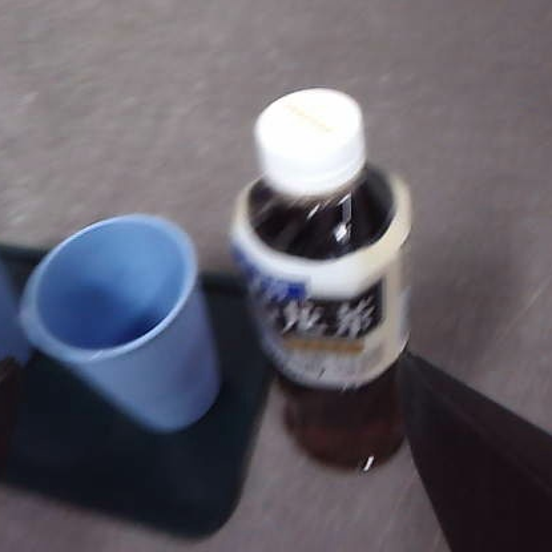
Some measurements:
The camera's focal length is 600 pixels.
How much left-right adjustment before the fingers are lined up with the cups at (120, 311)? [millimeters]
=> Left by 51 millimeters.
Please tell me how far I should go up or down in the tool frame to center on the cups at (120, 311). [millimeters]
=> Down by 95 millimeters.
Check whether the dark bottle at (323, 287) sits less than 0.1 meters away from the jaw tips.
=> Yes.
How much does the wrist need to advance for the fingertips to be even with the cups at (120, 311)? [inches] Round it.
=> 8 inches.
